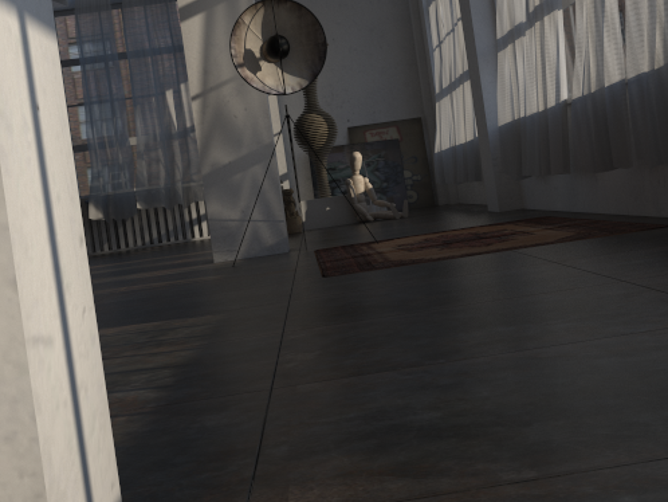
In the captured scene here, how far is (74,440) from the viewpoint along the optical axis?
1453 millimetres

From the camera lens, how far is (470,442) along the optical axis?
185cm

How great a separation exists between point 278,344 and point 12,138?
7.16ft

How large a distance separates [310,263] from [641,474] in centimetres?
586

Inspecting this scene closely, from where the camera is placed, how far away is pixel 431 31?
16.5 meters

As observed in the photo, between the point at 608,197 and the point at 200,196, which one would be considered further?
the point at 200,196

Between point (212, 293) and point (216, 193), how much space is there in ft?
11.3

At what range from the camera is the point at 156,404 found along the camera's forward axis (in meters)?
2.70

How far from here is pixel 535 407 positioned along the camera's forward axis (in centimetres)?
204

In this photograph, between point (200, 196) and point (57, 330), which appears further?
point (200, 196)

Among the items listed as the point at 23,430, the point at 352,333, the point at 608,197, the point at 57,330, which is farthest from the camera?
the point at 608,197

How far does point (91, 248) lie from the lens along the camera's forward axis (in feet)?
58.8

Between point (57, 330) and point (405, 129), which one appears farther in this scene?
point (405, 129)

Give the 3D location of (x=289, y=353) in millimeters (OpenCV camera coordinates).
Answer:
(-119, 275, 3234)

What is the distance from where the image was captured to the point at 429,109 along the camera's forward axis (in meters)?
17.9

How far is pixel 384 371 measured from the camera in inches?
106

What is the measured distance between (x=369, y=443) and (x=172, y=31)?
1649 cm

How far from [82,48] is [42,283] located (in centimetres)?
1711

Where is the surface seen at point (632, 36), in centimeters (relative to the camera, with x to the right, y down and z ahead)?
(161, -115, 628)

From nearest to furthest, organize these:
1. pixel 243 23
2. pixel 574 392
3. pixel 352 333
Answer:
pixel 574 392 → pixel 352 333 → pixel 243 23

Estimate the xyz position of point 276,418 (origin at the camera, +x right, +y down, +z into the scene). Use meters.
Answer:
(-0.11, 0.32, 2.31)

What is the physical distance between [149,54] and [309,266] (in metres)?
11.6

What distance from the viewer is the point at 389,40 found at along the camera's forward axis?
1819 centimetres
